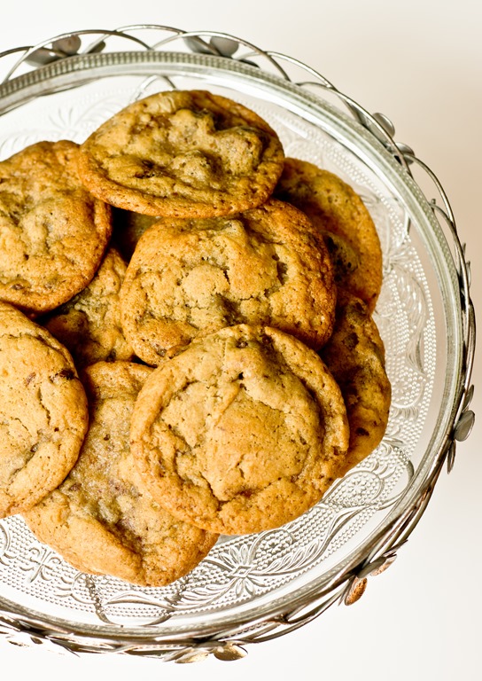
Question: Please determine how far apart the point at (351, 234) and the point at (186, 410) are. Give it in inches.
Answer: ~4.2 inches

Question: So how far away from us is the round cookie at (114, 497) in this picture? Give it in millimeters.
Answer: ~356 millimeters

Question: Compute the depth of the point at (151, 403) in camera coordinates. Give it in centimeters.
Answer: ~33.9 centimeters

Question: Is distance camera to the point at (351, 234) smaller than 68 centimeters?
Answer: yes

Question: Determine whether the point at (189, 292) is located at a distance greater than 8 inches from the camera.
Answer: yes

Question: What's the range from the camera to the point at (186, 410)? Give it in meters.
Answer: ~0.342 meters

